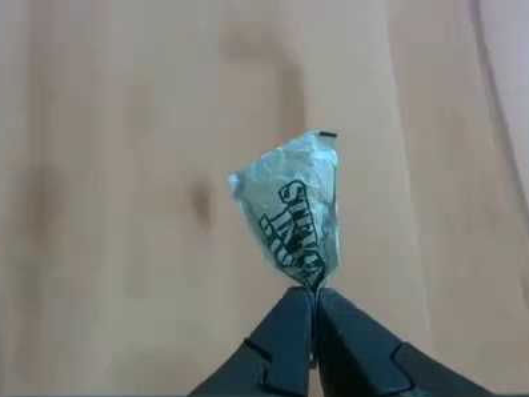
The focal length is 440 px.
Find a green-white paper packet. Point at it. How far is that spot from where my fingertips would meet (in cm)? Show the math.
Where the fingertips would meet: pixel (321, 312), depth ~ 10.9 cm
Green-white paper packet: pixel (284, 187), depth ~ 10.6 cm
Ahead = object depth - fingertip depth = 10.6 - 10.9 = -0.3 cm
Right of the fingertips ~ -0.9 cm
Down from the fingertips ~ -3.1 cm
Distance = sqrt(ahead**2 + right**2 + down**2) = sqrt((-0.3)**2 + (-0.9)**2 + (-3.1)**2) = 3.2 cm
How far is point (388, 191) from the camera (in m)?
0.184
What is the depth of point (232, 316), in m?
0.168
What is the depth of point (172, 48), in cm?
19.2
